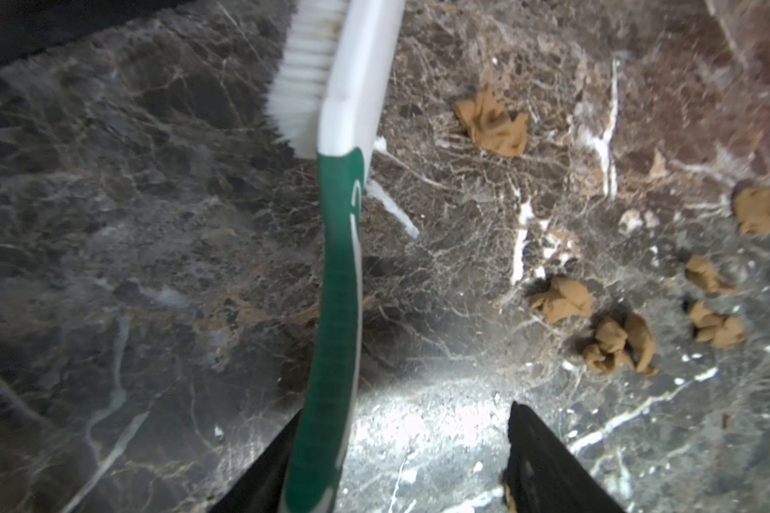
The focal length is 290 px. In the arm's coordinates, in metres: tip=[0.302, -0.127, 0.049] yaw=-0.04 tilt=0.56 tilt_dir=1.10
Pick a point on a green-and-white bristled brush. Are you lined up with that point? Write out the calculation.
Green-and-white bristled brush: pixel (331, 138)
Spot straight below the gripper: (389, 378)
Error right in the image ~ -0.025 m
Error up in the image ~ 0.084 m
Image right, in the arm's axes = (cos(yaw), sin(yaw)) = (cos(-0.04), sin(-0.04)) = (0.999, -0.040)
Image up, in the arm's axes = (-sin(yaw), cos(yaw)) = (0.040, 0.999)
Move = error right * image right + error up * image up = -0.025 * (0.999, -0.040) + 0.084 * (0.040, 0.999) = (-0.022, 0.085) m
New position = tip + move = (0.302, -0.127) + (-0.022, 0.085) = (0.280, -0.042) m
Distance to move = sqrt((-0.022)**2 + 0.085**2) = 0.088 m
Lined up (within 0.02 m)? 0.088 >= 0.02, so no
